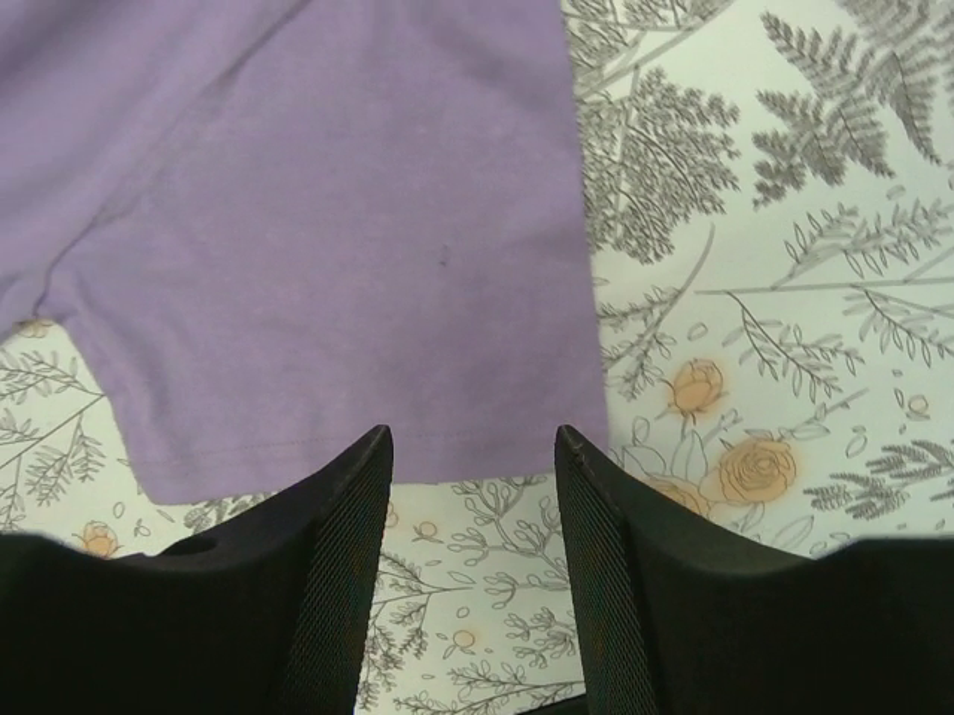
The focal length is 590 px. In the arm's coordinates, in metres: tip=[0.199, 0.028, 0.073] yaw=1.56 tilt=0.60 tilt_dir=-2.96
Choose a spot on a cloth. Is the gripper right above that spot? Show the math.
Cloth: at (292, 216)
Going straight down, the gripper lands at: (498, 367)
Error right in the image ≈ -0.073 m
Error up in the image ≈ 0.052 m
Image right, in the arm's axes = (cos(yaw), sin(yaw)) = (cos(1.56), sin(1.56)) = (0.011, 1.000)
Image up, in the arm's axes = (-sin(yaw), cos(yaw)) = (-1.000, 0.011)
Move = error right × image right + error up × image up = -0.073 × (0.011, 1.000) + 0.052 × (-1.000, 0.011) = (-0.053, -0.072) m
New position = tip + move = (0.199, 0.028) + (-0.053, -0.072) = (0.146, -0.044) m
Distance to move = √((-0.053)² + (-0.072)²) = 0.089 m
Lined up (within 0.02 m)? 0.089 ≥ 0.02, so no
